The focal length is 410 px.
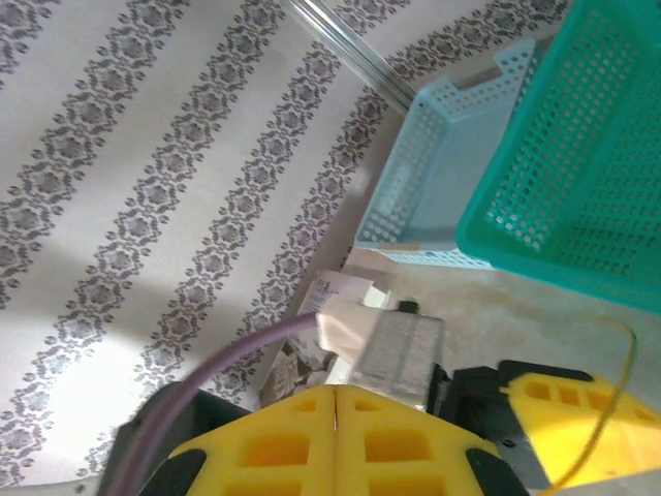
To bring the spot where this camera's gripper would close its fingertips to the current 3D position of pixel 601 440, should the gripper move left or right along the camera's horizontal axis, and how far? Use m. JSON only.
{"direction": "right", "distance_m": 0.109}

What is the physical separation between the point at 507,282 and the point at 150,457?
410 mm

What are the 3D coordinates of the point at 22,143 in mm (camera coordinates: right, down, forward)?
(-431, -153, 561)

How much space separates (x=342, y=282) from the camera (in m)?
0.661

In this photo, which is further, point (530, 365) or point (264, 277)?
point (264, 277)

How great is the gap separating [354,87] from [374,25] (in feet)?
0.401

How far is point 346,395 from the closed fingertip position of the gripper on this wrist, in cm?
1.2

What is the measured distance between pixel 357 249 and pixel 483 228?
356 mm

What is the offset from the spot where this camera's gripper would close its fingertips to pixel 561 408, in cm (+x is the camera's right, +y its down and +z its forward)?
(9.3, 2.8, 7.0)

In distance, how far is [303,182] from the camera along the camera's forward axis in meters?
0.776

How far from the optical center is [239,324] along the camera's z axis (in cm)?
74.4

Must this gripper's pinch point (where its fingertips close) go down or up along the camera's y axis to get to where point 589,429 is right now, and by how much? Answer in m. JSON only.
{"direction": "down", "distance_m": 0.036}

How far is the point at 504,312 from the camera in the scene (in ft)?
1.471

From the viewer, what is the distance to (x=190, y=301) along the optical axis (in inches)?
27.46

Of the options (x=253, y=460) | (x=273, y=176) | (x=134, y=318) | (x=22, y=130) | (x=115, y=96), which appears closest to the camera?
(x=253, y=460)

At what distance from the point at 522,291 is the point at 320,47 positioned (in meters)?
0.583

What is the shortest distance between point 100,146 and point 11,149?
0.357ft

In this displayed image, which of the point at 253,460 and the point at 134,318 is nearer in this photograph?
the point at 253,460

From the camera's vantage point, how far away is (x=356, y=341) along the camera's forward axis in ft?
0.503

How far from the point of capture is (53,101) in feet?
1.881

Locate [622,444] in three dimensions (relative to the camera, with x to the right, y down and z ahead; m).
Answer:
(0.116, 0.076, 0.160)

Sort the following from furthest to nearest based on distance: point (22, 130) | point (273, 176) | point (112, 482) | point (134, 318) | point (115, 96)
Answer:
point (273, 176), point (134, 318), point (115, 96), point (22, 130), point (112, 482)

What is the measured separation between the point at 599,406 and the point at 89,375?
0.688m

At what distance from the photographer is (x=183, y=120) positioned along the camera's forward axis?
0.661 m

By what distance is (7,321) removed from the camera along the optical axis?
574 millimetres

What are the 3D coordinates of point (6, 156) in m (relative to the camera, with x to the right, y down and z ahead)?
(-0.447, -0.132, 0.555)

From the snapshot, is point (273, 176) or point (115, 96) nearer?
point (115, 96)
